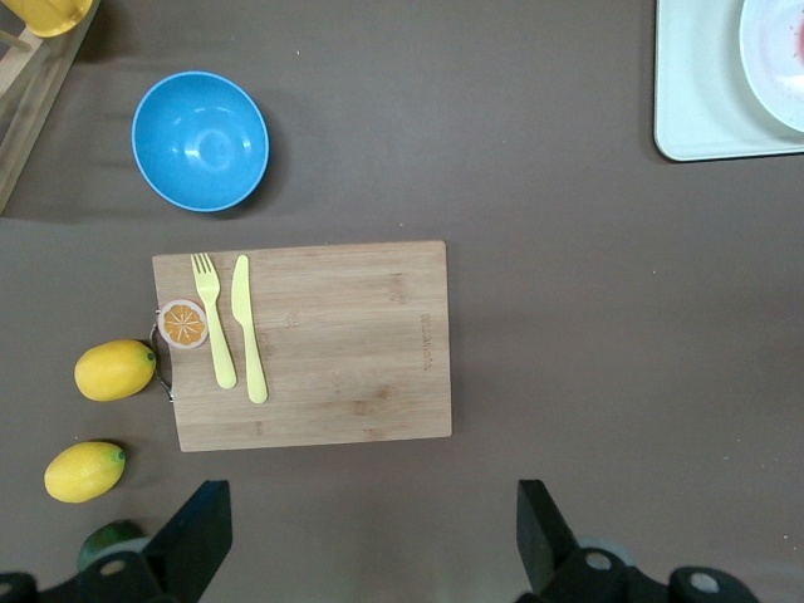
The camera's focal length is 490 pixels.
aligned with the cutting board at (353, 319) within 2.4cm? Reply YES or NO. NO
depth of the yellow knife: 55.3cm
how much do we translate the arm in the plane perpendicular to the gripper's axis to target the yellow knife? left: 17.7cm, then up: 4.5cm
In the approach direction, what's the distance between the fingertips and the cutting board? 40.4cm
